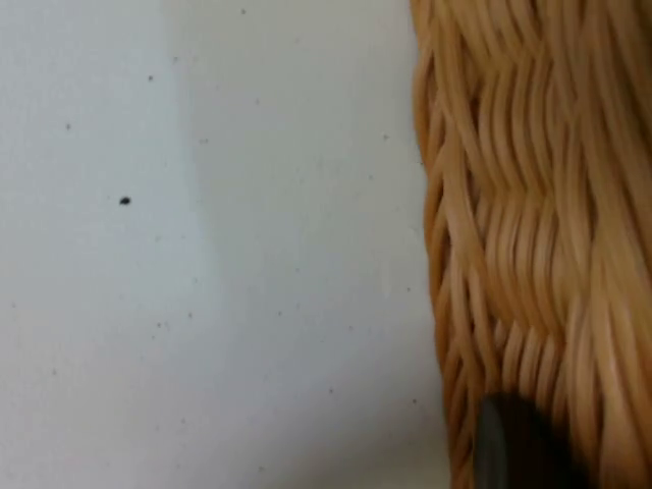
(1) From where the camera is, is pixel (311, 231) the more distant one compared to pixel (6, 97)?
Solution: yes
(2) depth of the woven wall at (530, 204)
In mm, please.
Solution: Approximately 115 mm.
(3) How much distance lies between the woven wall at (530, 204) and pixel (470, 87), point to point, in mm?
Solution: ~27 mm
